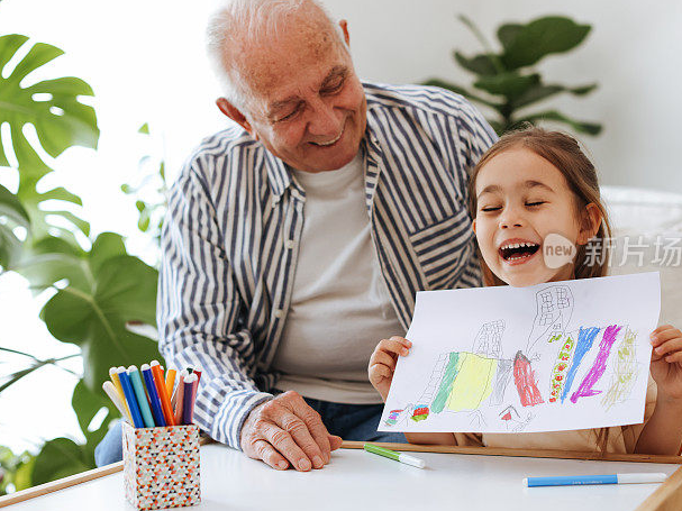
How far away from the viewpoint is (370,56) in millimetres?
2660

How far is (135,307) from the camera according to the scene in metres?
1.74

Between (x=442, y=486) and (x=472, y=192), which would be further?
(x=472, y=192)

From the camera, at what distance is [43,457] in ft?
5.87

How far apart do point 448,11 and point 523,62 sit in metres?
0.43

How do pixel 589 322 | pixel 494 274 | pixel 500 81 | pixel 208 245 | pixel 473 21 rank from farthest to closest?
pixel 473 21 > pixel 500 81 > pixel 208 245 > pixel 494 274 > pixel 589 322

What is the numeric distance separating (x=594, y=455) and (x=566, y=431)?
0.31ft

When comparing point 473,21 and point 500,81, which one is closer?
point 500,81

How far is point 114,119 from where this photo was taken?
2.14m

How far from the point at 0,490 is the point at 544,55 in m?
1.90

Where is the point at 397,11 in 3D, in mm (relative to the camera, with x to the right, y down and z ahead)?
(178, -774, 2767)

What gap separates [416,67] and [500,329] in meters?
1.94

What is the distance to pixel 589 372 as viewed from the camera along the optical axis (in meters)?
0.94

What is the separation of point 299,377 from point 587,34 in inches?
64.2

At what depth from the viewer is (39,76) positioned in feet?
6.22

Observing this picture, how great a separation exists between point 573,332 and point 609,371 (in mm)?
77

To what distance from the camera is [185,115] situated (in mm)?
2059

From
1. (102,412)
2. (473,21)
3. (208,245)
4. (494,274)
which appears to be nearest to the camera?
(494,274)

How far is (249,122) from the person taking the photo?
1.44 m

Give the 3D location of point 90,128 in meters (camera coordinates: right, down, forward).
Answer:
(-0.50, -0.25, 1.74)

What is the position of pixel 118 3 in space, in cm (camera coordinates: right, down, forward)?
(-54, -61, 211)

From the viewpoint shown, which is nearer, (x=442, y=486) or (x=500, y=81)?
(x=442, y=486)

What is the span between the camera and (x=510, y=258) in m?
1.07
